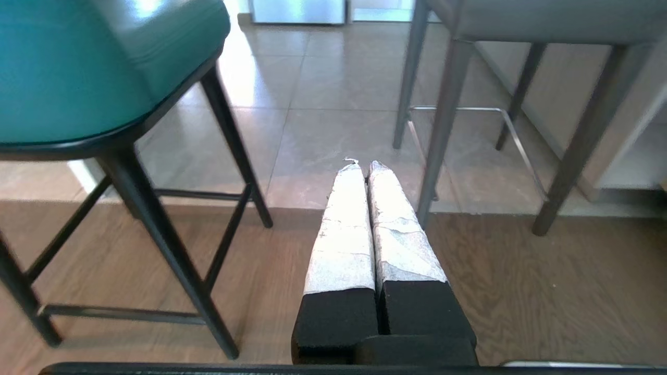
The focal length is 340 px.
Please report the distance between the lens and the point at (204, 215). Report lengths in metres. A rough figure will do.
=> It's roughly 1.01 metres from the lens.
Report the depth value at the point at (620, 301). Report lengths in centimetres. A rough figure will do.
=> Estimated at 81 centimetres.
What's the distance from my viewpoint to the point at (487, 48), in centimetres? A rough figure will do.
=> Estimated at 177 centimetres.
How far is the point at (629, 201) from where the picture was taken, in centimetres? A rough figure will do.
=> The point at (629, 201) sits about 105 centimetres away.
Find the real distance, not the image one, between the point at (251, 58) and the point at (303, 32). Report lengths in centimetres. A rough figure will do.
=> They're about 49 centimetres apart.
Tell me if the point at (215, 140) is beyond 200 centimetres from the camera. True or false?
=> false
